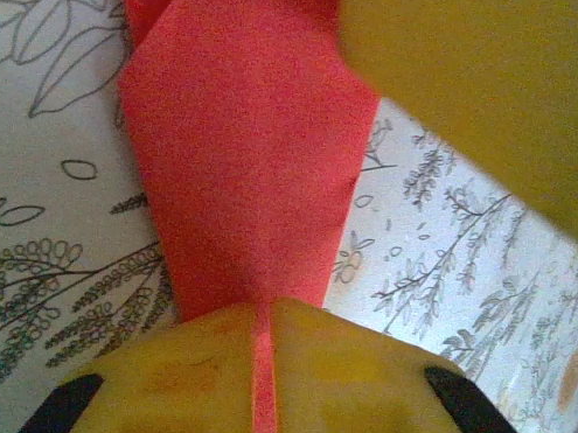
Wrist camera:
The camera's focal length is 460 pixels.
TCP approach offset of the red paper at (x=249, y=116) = 8 mm
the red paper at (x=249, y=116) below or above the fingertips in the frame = above
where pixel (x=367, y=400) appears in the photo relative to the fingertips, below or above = below
